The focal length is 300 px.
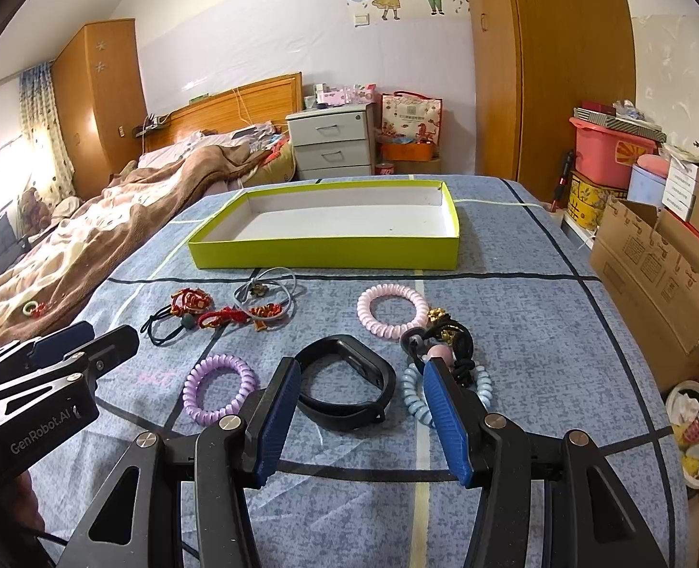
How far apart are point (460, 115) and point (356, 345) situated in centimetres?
180.6

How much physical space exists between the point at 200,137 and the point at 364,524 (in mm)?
2091

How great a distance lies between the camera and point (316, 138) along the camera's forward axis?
1.296m

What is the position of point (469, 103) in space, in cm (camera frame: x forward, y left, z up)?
(142.0, -70.5, 108.5)

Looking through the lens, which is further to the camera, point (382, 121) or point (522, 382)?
point (382, 121)

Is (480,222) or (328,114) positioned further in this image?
(328,114)

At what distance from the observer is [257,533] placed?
0.098m

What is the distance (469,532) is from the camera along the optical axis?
88mm

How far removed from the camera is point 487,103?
45.16 inches

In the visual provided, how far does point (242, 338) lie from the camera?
0.205 metres

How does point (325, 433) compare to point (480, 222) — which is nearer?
point (325, 433)

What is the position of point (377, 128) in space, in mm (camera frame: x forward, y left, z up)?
(1499, -151, 877)

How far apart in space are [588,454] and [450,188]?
1.316ft

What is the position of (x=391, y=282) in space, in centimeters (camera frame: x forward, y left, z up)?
(24.0, -3.5, 0.1)

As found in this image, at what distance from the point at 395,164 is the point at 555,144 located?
35.95 inches

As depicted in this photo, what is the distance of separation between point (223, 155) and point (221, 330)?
120.8 centimetres

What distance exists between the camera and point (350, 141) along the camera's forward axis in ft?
4.248

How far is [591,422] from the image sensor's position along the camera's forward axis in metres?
0.113

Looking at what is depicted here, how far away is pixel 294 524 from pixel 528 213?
1.275ft

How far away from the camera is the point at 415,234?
0.298 meters

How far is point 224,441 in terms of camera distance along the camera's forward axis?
6.5cm

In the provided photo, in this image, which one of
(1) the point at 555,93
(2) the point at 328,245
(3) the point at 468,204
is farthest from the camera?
(1) the point at 555,93

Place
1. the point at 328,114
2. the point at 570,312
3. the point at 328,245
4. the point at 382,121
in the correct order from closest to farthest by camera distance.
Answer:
the point at 570,312 < the point at 328,245 < the point at 328,114 < the point at 382,121
